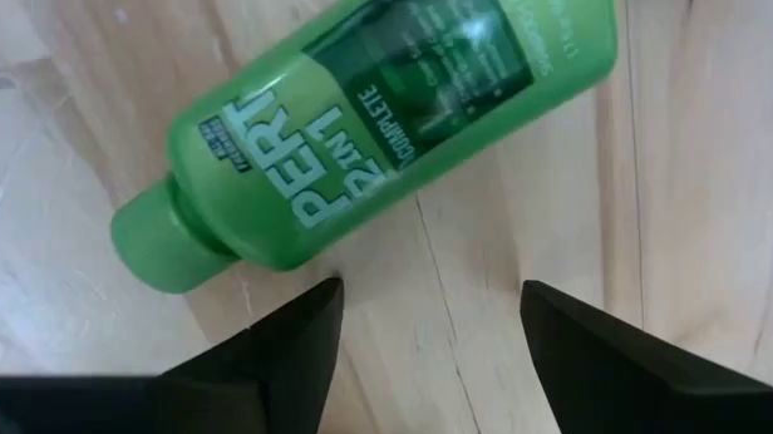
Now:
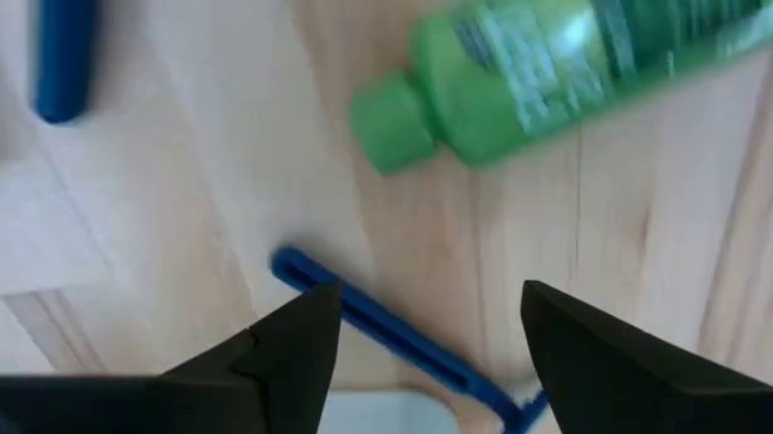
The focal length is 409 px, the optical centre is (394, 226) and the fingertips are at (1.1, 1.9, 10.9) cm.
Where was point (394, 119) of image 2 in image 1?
[159, 243]
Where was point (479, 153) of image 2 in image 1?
[277, 262]
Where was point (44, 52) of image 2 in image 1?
out of view
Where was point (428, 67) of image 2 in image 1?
[182, 176]
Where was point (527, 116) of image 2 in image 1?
[310, 217]
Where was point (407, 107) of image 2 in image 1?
[174, 224]
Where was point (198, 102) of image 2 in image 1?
out of view
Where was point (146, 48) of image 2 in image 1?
out of view
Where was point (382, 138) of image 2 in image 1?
[153, 264]
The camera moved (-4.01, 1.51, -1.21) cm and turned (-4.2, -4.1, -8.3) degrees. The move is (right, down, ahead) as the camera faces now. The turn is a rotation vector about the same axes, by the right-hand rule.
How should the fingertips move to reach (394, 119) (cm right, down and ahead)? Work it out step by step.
Match in image 1: (159, 243)
Lens distortion: small
Without the rotation = (159, 243) rotated by (4.2, 4.1, 8.3) degrees = (198, 182)
Parallax in x = 198 − 394 = -196 px
Pixels from centre = 198 − 394 = -196 px
Depth = (focal length × move right − pixels from centre × move ahead) / parallax = (409 × (-4.01) − (-196) × (-1.21)) / (-196) = (-1640.09 − 237.16) / (-196) = -1877.25 / (-196) = 9.6 cm
Right of the camera = (x − centre x) × depth / focal length = (394 − 394) × 9.6 / 409 = 0.0 cm
Down from the camera = (y − centre y) × depth / focal length = (119 − 226) × 9.6 / 409 = -2.5 cm
Offset = (right, down, depth) − fingertips = (0.0, -2.5, 9.6) − (1.1, 1.9, 10.9) = (-1.1, -4.4, -1.3) cm
Between the fingers? no
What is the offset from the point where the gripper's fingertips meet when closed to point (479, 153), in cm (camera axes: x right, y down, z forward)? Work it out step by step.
Match in image 1: (277, 262)
Lens distortion: small
Without the rotation = (277, 262) rotated by (4.2, 4.1, 8.3) degrees = (307, 217)
Parallax in x = 307 − 479 = -172 px
Pixels from centre = 307 − 394 = -87 px
Depth = (focal length × move right − pixels from centre × move ahead) / parallax = (409 × (-4.01) − (-87) × (-1.21)) / (-172) = (-1640.09 − 105.27) / (-172) = -1745.36 / (-172) = 10.1 cm
Right of the camera = (x − centre x) × depth / focal length = (479 − 394) × 10.1 / 409 = 2.1 cm
Down from the camera = (y − centre y) × depth / focal length = (153 − 226) × 10.1 / 409 = -1.8 cm
Offset = (right, down, depth) − fingertips = (2.1, -1.8, 10.1) − (1.1, 1.9, 10.9) = (1.0, -3.7, -0.8) cm
Between the fingers? no
